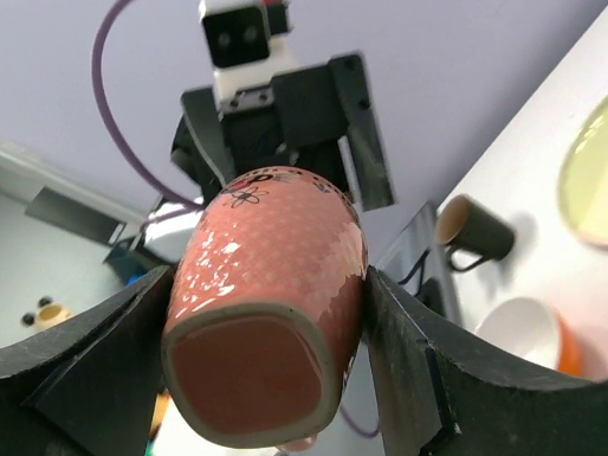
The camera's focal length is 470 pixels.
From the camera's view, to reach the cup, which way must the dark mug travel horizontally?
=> left
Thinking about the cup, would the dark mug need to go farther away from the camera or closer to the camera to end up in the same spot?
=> closer
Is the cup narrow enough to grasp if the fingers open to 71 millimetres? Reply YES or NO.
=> YES
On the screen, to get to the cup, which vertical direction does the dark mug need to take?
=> down
